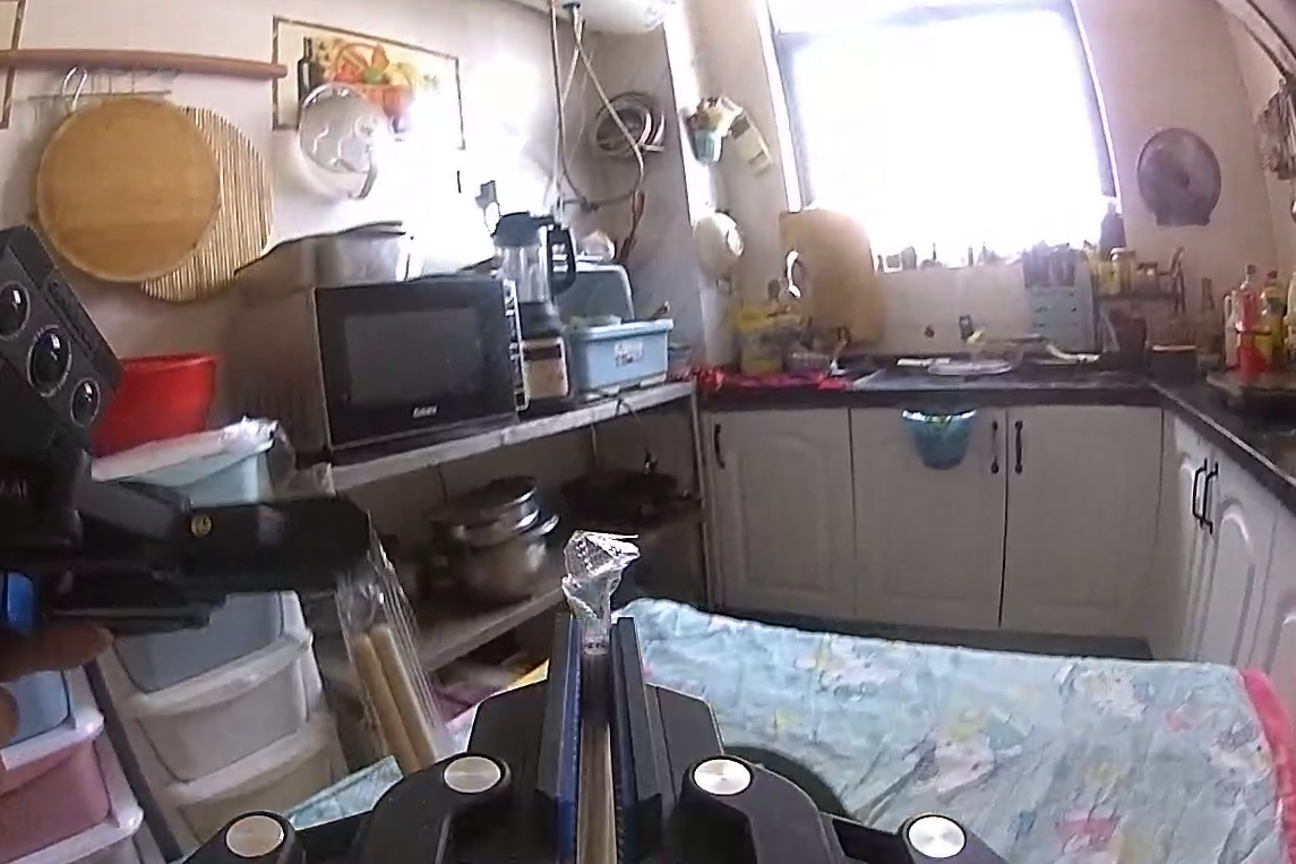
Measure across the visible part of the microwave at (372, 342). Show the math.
Physical span ≈ 26.2 cm
Endpoints: (368, 284), (380, 444)
Apparent span = √((380 - 368)² + (444 - 284)²) = 160 px
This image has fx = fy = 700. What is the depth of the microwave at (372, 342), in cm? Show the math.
Depth = focal length · physical span / apparent span = 700 · 26.2 / 160 = 114.6 cm
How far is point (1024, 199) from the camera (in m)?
1.789
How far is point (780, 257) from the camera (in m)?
2.229
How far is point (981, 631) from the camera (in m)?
1.584
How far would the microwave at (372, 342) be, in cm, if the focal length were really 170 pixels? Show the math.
Depth = focal length · physical span / apparent span = 170 · 26.2 / 160 = 27.8 cm
